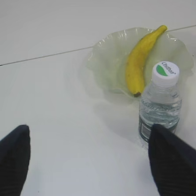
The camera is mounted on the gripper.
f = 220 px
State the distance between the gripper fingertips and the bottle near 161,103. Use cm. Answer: 20.8cm
